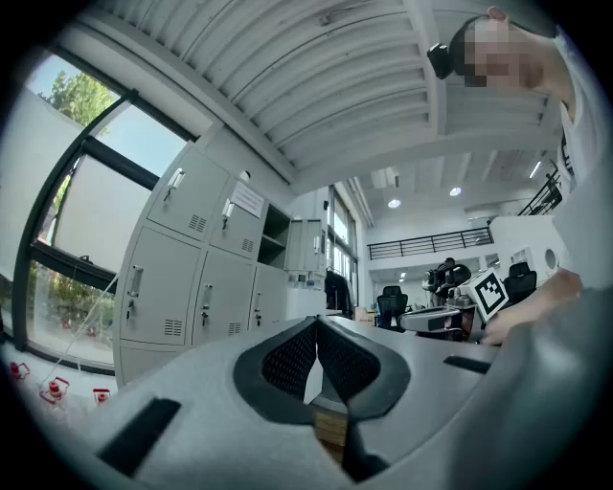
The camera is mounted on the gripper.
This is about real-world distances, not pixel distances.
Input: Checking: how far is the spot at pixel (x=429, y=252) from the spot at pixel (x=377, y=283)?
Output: About 266 cm.
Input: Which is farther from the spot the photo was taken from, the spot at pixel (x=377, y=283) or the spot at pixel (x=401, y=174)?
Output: The spot at pixel (x=377, y=283).
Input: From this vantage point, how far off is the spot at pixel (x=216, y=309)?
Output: About 57 cm.
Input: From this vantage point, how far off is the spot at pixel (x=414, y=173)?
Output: About 366 cm.
